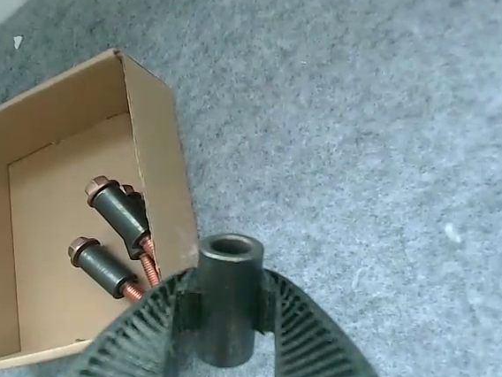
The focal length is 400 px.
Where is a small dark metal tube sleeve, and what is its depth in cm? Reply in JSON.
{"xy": [231, 316], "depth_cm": 10.9}
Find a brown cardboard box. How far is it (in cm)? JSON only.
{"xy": [99, 119], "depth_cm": 27.2}
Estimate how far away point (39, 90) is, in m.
0.23
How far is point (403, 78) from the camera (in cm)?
20.3
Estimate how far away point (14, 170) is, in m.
0.30
